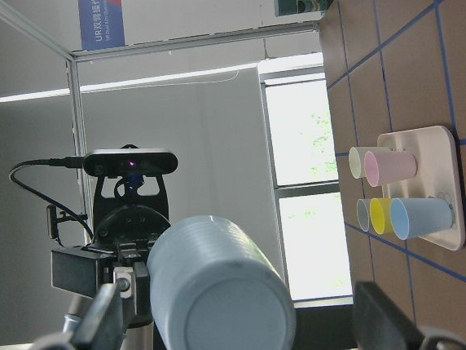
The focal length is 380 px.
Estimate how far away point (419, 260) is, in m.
0.810
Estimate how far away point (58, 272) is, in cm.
26.9
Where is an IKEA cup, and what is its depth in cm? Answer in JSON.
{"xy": [418, 217], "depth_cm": 66.1}
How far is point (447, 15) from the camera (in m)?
0.605
